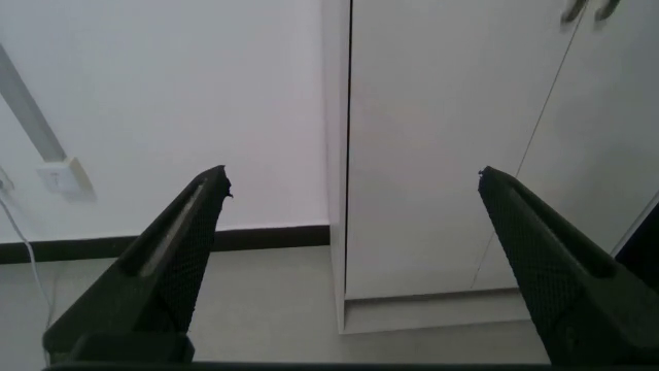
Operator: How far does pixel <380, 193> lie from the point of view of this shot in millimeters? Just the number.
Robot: 410
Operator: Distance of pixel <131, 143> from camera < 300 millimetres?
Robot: No.
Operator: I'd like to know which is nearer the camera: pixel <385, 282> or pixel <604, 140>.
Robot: pixel <604, 140>
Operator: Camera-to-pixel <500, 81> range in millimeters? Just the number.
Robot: 337
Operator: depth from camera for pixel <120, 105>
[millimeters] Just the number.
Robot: 544
